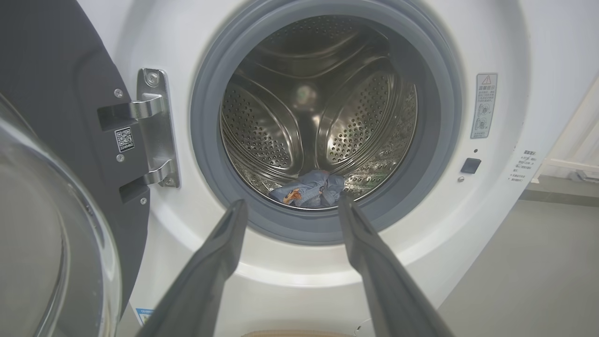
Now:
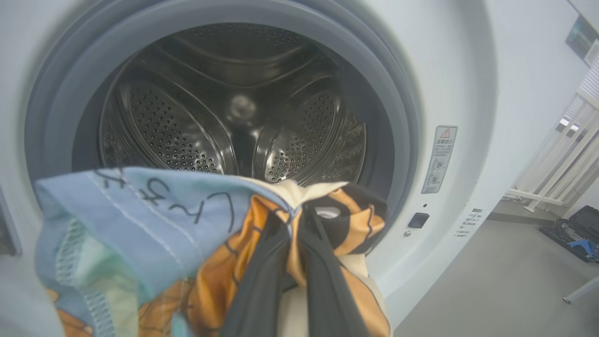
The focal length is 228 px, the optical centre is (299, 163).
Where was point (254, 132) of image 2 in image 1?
[316, 116]
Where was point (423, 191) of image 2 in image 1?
[472, 136]
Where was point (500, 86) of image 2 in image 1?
[528, 32]
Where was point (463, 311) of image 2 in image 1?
[546, 295]
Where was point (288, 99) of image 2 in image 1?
[344, 84]
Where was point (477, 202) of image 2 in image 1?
[528, 144]
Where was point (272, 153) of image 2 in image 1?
[332, 135]
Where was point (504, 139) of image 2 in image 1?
[545, 80]
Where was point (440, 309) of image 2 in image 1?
[518, 291]
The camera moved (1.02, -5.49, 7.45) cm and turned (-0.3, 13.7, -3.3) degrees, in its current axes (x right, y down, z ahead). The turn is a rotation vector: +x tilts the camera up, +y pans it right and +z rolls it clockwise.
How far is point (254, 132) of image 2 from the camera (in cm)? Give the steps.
Match in image 1: (316, 116)
Lens distortion: small
Corrected for the turn = (316, 116) rotated by (0.3, -13.7, 3.3) degrees = (264, 114)
Disparity in y = 114 - 132 = -18 px
Pixels from centre = 114 - 163 = -49 px
Depth = (focal length × move down - pixels from centre × move ahead) / disparity = (228 × (-5.49) - (-49) × 7.45) / (-18) = (-1251.72 - (-365.05)) / (-18) = -886.67 / (-18) = 49.3 cm
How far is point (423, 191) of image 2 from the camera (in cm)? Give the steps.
Match in image 1: (472, 136)
Lens distortion: small
Corrected for the turn = (472, 136) rotated by (0.3, -13.7, 3.3) degrees = (399, 146)
Disparity in y = 146 - 191 = -45 px
Pixels from centre = 146 - 163 = -17 px
Depth = (focal length × move down - pixels from centre × move ahead) / disparity = (228 × (-5.49) - (-17) × 7.45) / (-45) = (-1251.72 - (-126.65)) / (-45) = -1125.07 / (-45) = 25.0 cm
